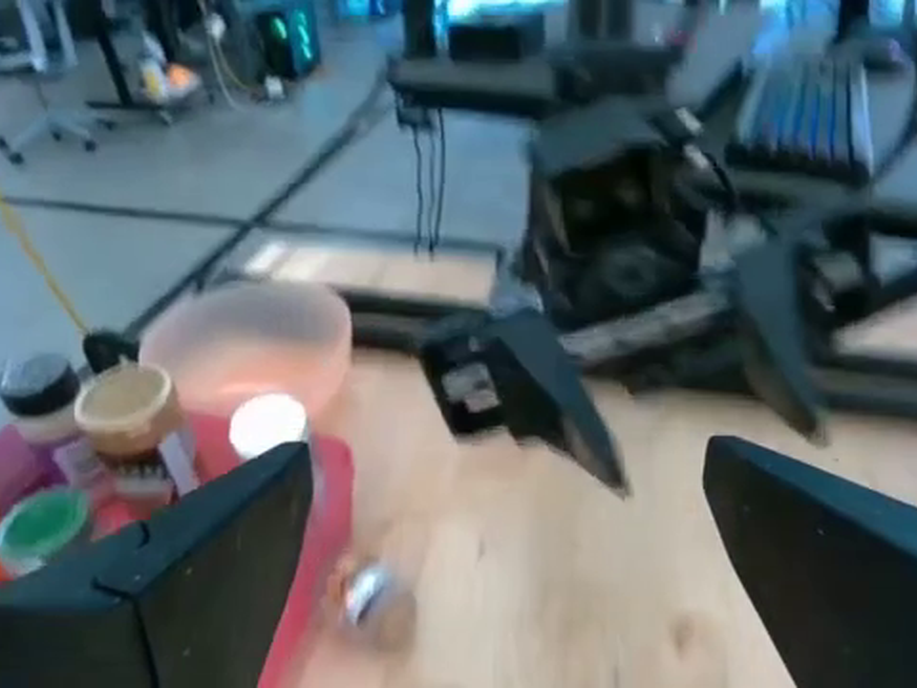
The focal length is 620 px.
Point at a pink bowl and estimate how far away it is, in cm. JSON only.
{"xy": [247, 341], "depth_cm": 57.1}
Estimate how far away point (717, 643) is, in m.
0.36
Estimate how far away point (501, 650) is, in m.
0.36
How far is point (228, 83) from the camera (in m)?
4.05
